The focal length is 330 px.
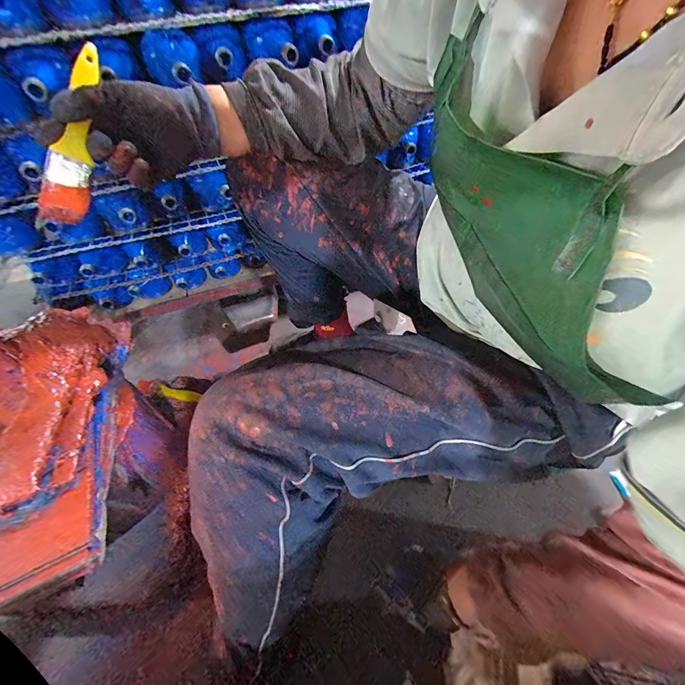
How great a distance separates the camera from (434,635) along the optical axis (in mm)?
484

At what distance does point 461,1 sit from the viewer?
0.213 metres

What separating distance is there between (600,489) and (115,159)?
2.825 ft

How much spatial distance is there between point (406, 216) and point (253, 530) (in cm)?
40.5

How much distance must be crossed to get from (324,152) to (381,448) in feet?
1.138

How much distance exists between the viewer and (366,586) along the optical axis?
0.526 m

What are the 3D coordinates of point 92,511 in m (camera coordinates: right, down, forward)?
(-0.269, 0.182, 0.357)

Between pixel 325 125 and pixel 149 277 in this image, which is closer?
pixel 325 125

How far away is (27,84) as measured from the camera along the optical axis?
0.411 m

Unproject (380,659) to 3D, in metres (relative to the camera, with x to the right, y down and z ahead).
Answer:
(0.055, 0.457, 0.479)

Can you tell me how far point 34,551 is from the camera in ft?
1.085

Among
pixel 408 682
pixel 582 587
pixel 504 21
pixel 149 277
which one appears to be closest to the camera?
pixel 504 21

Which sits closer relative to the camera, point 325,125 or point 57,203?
point 57,203

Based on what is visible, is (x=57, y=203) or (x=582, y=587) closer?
(x=582, y=587)

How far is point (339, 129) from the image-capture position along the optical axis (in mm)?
390

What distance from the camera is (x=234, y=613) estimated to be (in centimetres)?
30.8

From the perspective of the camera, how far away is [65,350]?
42.5 centimetres

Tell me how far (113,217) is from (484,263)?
605 mm

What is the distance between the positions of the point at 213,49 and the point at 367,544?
82.3 cm

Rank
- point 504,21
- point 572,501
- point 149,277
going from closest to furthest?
point 504,21 < point 572,501 < point 149,277

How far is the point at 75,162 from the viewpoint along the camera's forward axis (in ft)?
1.098

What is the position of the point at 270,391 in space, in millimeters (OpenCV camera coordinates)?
(-57, 39, 264)

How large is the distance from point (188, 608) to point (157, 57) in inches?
32.41
